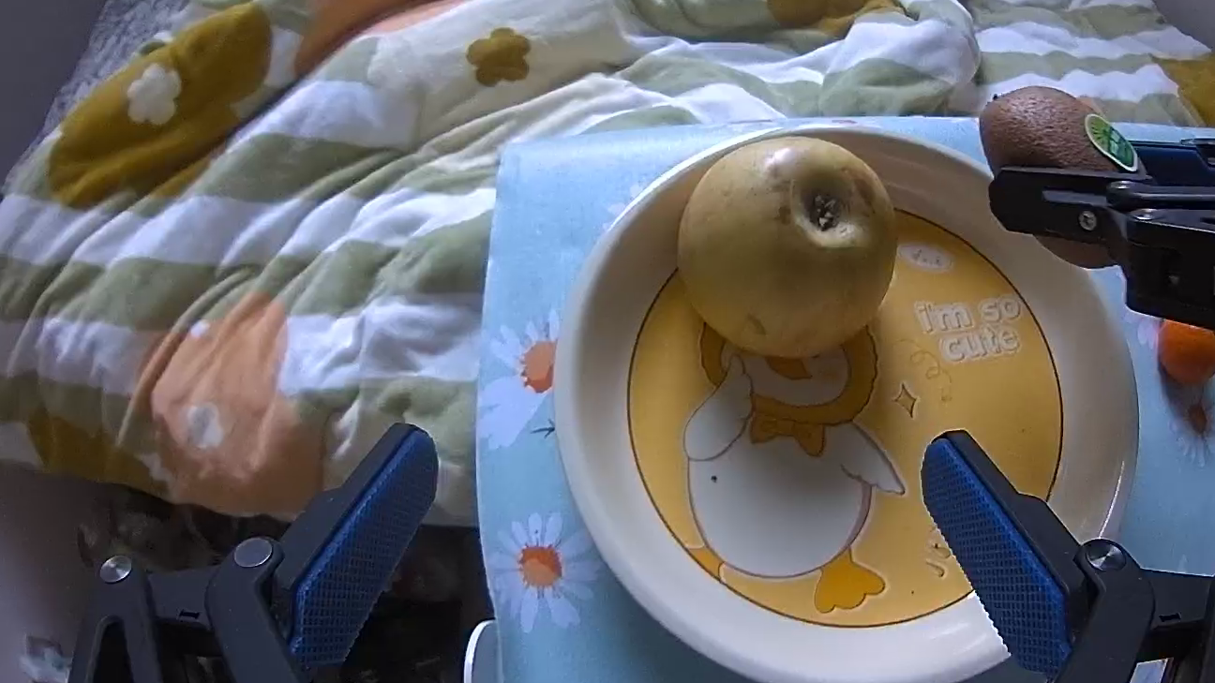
Input: is the kiwi at pixel (x=1032, y=126) left or right of the yellow apple at pixel (x=787, y=236) in this picture?
Output: right
Input: To get to the kiwi at pixel (x=1032, y=126) in this view, which way must the plate at pixel (x=751, y=494) slide, left or right?
Output: right
Input: width of the yellow apple at pixel (x=787, y=236) more than 40 millimeters? Yes or no?
Output: yes
Input: To bring the yellow apple at pixel (x=787, y=236) over to the plate at pixel (x=751, y=494), does the robot need to move it down or up in the image?
Output: down
Input: Picture-wise, does getting the yellow apple at pixel (x=787, y=236) to the kiwi at pixel (x=1032, y=126) require moving it down or up?
Output: up
